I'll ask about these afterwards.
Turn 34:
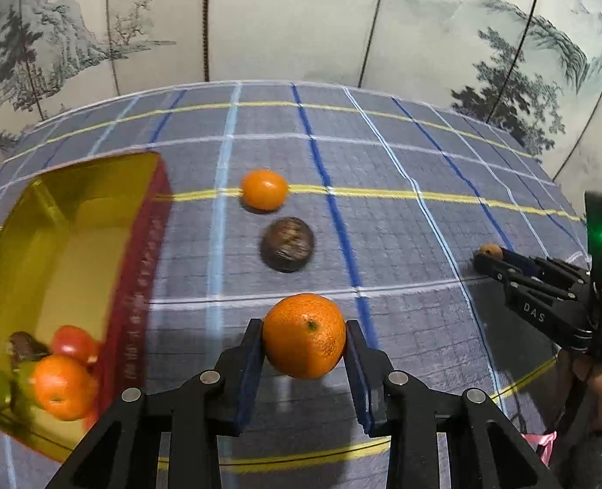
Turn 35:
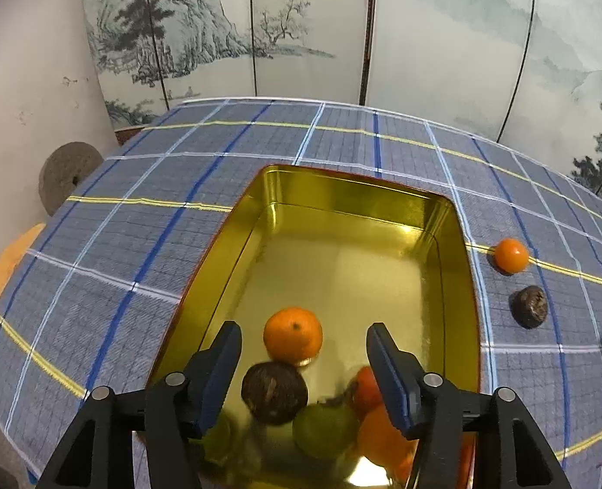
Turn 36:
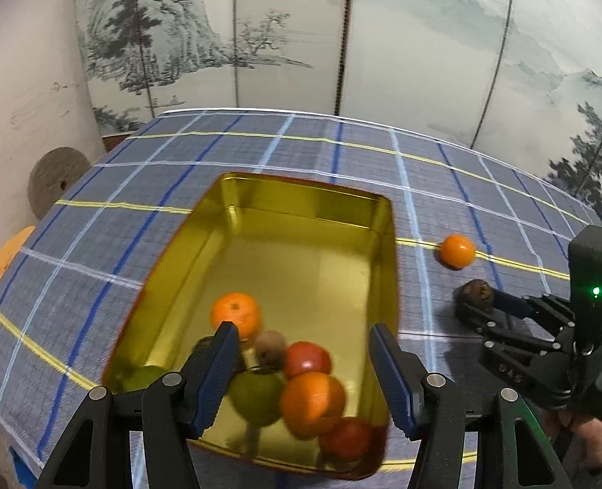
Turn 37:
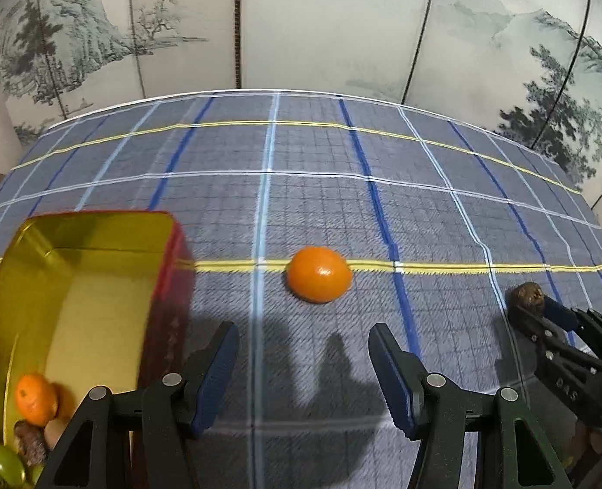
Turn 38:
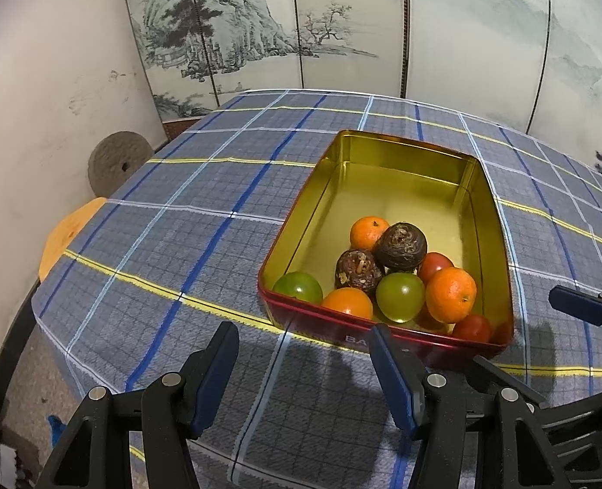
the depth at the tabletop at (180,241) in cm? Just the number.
27
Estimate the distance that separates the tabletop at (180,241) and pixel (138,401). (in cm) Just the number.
22
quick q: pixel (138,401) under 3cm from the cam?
Nope.
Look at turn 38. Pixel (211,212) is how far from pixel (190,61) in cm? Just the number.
131
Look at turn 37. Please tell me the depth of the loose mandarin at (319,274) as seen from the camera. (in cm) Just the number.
15
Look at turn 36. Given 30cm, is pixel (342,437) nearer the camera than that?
Yep.
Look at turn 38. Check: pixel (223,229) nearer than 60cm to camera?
Yep.
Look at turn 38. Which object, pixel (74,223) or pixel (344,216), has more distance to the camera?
pixel (74,223)
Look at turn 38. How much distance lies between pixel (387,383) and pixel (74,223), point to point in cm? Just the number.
89
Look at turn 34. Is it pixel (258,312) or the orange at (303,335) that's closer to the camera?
orange at (303,335)
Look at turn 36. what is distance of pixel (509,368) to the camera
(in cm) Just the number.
12
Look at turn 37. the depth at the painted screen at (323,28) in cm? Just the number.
53
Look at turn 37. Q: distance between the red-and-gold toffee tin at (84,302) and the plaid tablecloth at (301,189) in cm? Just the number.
21
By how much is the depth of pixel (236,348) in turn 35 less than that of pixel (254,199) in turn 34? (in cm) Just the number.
11
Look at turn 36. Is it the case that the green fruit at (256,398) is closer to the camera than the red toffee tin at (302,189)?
Yep.
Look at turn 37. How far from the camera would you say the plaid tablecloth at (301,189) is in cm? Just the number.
24
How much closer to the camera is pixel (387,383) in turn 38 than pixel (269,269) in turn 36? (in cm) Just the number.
16
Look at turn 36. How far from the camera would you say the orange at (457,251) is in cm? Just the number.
24
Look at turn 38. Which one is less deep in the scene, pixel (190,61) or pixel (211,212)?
pixel (211,212)
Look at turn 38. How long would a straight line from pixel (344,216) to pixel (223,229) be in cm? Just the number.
13
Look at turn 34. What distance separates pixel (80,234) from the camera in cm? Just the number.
19
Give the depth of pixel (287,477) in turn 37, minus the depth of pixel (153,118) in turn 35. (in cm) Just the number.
-106
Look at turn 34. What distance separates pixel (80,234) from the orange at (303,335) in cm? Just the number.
24
